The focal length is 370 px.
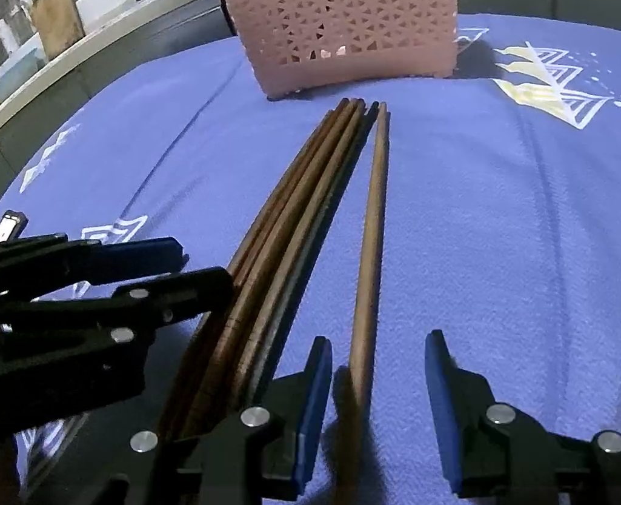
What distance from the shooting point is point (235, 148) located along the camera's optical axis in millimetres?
248

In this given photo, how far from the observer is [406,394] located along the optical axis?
0.393 ft

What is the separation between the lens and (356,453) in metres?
0.111

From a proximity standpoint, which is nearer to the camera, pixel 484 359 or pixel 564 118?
pixel 484 359

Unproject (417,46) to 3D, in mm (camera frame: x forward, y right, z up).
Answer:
(224, 69, 145)

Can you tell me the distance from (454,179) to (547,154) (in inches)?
2.21

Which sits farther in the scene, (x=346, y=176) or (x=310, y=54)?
(x=310, y=54)

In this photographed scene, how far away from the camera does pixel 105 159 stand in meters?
0.325

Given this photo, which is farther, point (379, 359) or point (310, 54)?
point (310, 54)

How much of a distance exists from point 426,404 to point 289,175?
0.453 feet

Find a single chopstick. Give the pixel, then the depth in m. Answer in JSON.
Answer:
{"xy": [370, 265], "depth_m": 0.153}

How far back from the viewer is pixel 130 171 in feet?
0.936

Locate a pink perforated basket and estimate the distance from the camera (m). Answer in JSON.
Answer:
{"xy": [349, 17], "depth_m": 0.216}

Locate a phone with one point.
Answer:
[11, 226]

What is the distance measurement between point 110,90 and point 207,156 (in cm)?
44.3

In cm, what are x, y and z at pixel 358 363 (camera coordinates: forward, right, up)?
(13.0, 1.7, -4.0)

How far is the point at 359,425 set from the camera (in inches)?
4.60

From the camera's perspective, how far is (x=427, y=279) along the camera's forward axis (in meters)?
0.144

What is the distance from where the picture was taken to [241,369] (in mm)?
140

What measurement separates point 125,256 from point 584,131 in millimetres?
258
